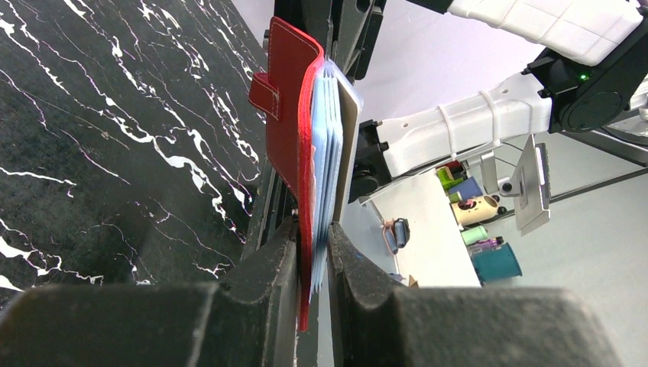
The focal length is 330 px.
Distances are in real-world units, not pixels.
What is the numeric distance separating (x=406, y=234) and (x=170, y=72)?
0.762 meters

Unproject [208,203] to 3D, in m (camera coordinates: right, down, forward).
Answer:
(-0.104, 0.016, 0.316)

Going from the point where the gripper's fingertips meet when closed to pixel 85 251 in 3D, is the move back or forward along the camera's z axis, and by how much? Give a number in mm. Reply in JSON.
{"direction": "forward", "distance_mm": 48}

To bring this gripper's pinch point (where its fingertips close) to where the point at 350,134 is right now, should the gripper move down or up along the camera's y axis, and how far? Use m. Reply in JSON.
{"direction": "up", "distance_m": 0.038}

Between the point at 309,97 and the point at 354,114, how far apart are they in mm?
24

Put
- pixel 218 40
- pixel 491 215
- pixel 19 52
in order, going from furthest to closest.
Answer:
pixel 491 215 → pixel 218 40 → pixel 19 52

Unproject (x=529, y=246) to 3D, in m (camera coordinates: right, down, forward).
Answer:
(1.639, 0.463, 2.530)

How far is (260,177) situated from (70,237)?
0.248 meters

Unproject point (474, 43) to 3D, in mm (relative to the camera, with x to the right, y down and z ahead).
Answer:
(298, -273, 624)

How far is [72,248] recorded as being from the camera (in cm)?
19.1

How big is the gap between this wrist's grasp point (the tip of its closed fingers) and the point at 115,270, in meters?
0.146

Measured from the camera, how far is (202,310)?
33mm

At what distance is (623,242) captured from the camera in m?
2.298

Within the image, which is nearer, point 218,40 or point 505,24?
point 505,24

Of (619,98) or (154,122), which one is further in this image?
(619,98)

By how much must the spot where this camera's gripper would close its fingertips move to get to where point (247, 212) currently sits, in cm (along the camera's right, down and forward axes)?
(-7.6, 1.2, 21.9)

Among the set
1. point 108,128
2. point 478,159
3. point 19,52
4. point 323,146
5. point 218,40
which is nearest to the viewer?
point 323,146

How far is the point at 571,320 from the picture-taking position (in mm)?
32

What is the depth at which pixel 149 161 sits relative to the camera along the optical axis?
26.8 cm

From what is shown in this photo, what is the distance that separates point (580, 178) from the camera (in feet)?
8.757

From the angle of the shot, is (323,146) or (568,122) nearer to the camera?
(323,146)

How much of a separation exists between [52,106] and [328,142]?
0.204 m

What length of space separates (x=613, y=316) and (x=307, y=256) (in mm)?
2832

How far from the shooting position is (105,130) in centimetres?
24.0

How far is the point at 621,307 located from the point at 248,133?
9.023 feet

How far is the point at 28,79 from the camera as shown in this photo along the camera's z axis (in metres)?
0.204

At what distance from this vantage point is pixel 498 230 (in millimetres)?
2706
